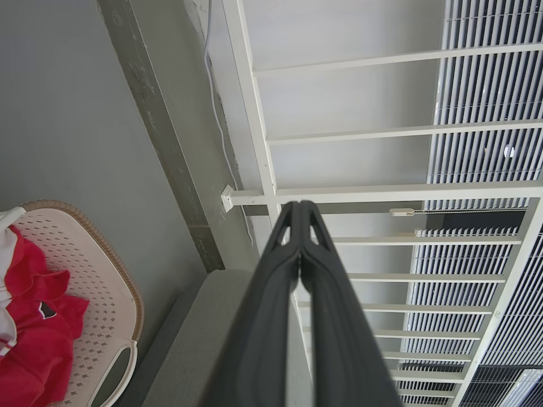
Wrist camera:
Operator: Give the depth of the basket at column 98, row 271 relative to the camera.
A. 438 mm B. 805 mm
Robot: A. 438 mm
Operator: The point at column 456, row 131 and the point at column 353, row 163: how much farther off is the second one?
A. 502 mm B. 340 mm
Robot: B. 340 mm
Operator: quick check: the point at column 221, row 55 or the point at column 113, row 127 closer to cam?
A. the point at column 113, row 127 B. the point at column 221, row 55
Robot: A. the point at column 113, row 127
